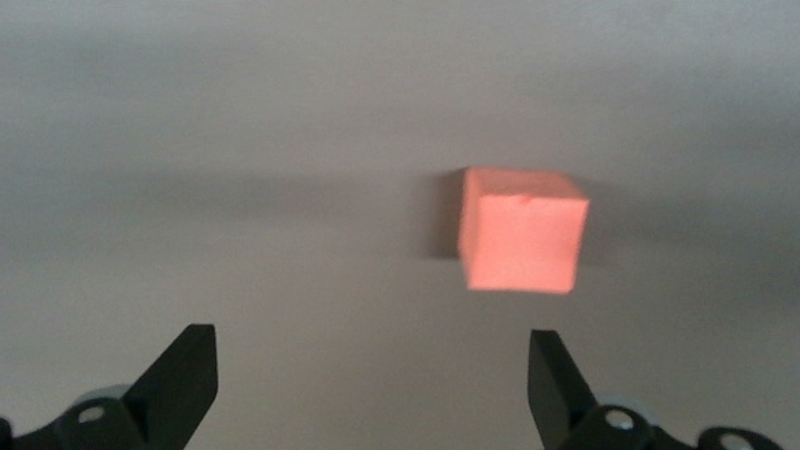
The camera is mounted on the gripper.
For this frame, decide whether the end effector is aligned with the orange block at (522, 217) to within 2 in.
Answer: Nope.
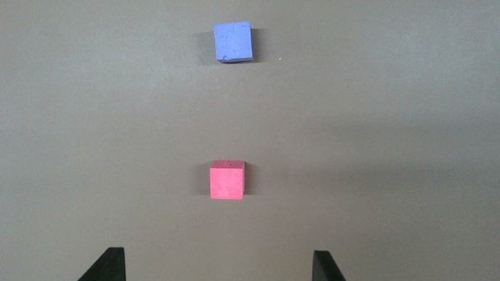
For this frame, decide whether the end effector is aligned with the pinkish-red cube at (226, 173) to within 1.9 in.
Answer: Yep.
